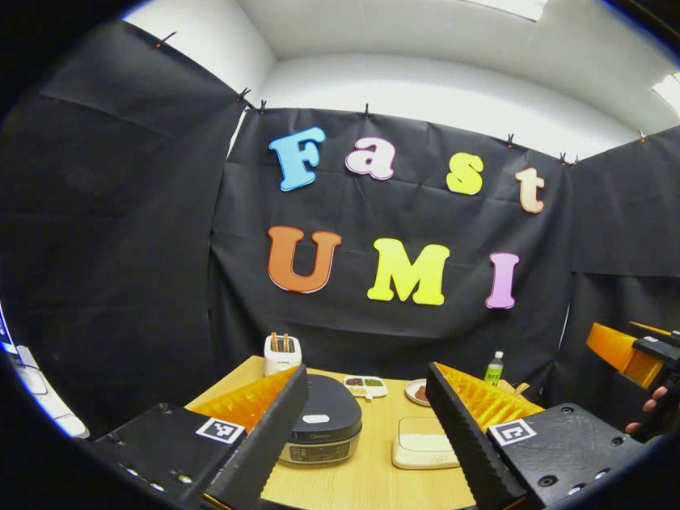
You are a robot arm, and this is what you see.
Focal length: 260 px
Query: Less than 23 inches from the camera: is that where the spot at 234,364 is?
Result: no
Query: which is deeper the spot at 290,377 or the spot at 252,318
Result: spot at 252,318
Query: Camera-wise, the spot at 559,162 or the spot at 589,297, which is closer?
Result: spot at 589,297
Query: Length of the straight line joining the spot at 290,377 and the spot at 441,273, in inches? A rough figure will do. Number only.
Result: 40
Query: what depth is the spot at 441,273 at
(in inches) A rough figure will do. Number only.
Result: 41
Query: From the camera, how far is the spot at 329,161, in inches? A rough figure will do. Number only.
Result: 44
